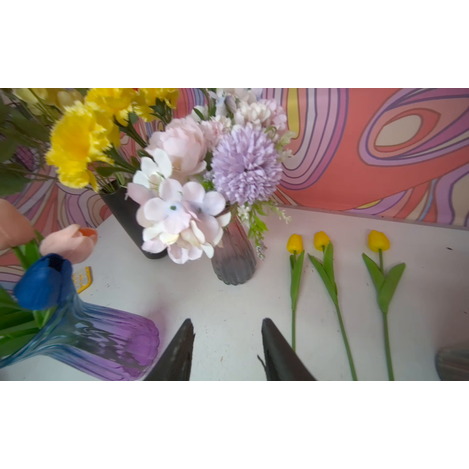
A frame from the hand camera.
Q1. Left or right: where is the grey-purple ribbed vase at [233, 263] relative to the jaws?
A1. right

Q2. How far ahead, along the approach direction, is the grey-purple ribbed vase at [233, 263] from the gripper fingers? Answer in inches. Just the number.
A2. 8.6

